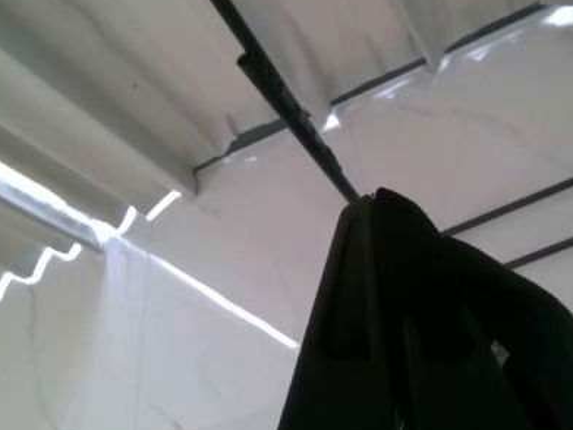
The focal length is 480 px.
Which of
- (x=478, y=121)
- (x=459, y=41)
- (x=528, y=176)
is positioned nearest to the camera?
(x=528, y=176)

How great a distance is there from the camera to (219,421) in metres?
1.219

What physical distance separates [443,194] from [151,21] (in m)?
0.915

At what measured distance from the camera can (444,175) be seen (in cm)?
125.3

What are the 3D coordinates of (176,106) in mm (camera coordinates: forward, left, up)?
(1579, 346, 348)

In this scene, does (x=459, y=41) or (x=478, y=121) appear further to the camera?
(x=459, y=41)

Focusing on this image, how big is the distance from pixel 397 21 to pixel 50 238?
56.20 inches

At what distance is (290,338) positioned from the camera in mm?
1243

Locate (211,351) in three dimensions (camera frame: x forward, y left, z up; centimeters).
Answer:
(134.8, 20.3, -38.1)

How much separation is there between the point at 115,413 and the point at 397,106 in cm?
123.5

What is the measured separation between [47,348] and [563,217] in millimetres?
1654

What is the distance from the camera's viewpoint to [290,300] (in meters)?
1.306

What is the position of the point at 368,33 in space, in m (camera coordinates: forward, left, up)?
(1.440, -0.254, 0.554)

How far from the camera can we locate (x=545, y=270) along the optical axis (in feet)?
3.274

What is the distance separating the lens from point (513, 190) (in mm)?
1129

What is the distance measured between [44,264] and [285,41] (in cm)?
127.5

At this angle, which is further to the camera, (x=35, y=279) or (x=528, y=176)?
(x=35, y=279)

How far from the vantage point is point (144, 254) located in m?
1.692

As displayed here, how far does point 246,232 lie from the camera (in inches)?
59.45

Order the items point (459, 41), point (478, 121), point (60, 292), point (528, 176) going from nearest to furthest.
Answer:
point (528, 176) < point (478, 121) < point (459, 41) < point (60, 292)

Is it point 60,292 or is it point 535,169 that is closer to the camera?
point 535,169

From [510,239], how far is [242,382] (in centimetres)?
76.3

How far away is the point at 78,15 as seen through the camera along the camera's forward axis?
4.225 feet
